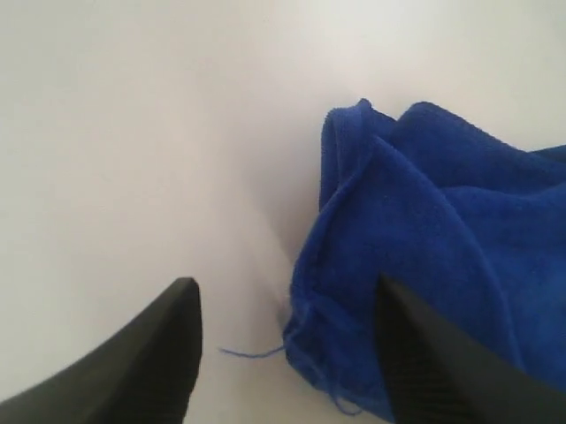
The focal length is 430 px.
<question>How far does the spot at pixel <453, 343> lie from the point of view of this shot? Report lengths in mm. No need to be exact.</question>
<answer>Approximately 82 mm.</answer>
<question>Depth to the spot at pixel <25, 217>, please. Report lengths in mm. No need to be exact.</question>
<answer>194 mm, roughly.</answer>
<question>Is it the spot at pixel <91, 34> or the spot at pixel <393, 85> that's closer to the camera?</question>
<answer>The spot at pixel <91, 34> is the nearer one.</answer>
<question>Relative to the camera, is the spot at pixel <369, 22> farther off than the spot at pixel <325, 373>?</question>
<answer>yes</answer>
